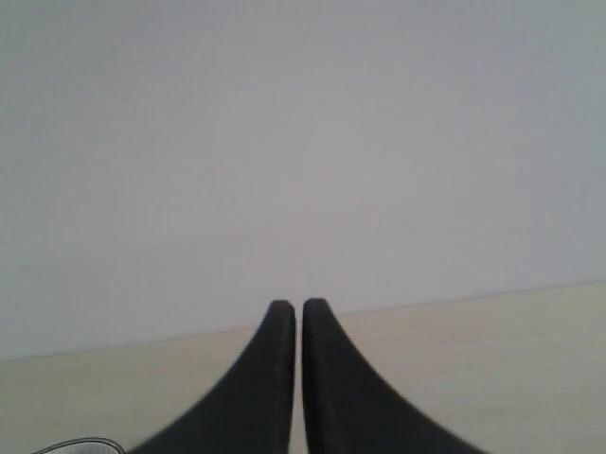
Give me the range from the camera to the surface at x=319, y=258. No need to be exact. 72cm
Distance of the wall seen at x=303, y=142 relative to the surface at x=19, y=197? No need to be exact. 45cm
depth of the wall seen at x=303, y=142
No need to be exact. 67cm
Check which of the surface at x=595, y=112 and the surface at x=19, y=197 is farther from the camera. the surface at x=19, y=197
